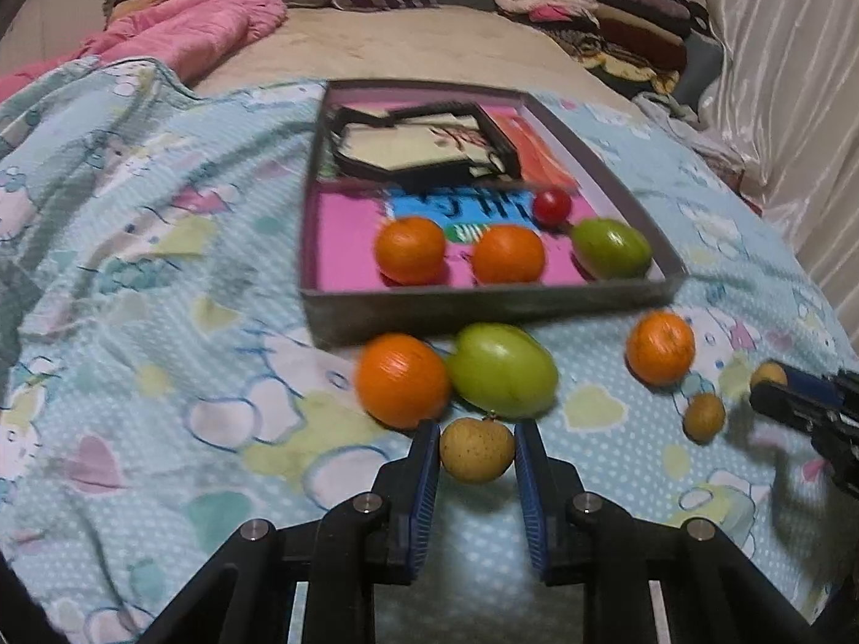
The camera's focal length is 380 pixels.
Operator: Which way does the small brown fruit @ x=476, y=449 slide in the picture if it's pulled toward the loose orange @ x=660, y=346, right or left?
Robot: right
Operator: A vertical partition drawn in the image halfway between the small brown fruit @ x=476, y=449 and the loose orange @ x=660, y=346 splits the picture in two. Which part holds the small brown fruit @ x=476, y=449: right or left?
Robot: left
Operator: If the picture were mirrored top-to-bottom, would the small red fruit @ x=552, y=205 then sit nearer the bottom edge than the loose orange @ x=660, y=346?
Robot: yes
